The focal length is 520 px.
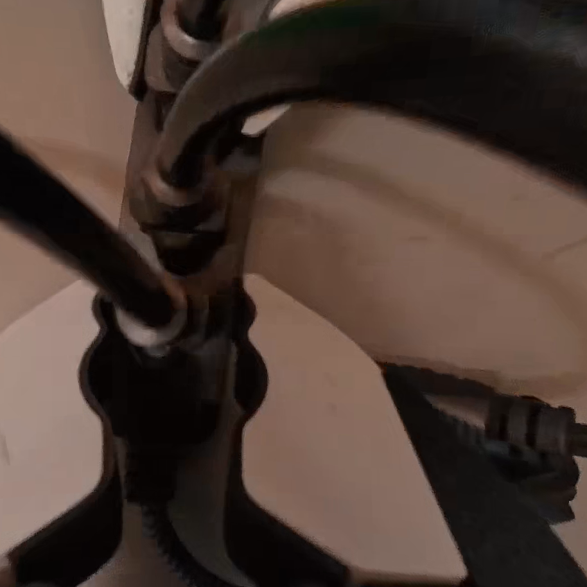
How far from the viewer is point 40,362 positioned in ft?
0.28

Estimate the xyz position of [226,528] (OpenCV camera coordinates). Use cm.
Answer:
(-1.1, 3.6, 7.7)

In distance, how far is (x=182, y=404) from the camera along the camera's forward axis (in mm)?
138

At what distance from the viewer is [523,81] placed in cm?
3.8

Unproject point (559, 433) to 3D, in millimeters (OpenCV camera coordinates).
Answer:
(66, 38, 154)

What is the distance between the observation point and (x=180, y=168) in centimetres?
8.5

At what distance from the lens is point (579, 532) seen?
0.714 feet

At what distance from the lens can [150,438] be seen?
140mm

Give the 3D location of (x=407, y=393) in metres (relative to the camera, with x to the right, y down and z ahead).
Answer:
(0.018, 0.018, 0.094)

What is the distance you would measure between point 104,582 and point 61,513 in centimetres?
12.4

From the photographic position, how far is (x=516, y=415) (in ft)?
0.52

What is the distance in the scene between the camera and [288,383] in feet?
0.30

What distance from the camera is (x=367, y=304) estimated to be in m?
0.20
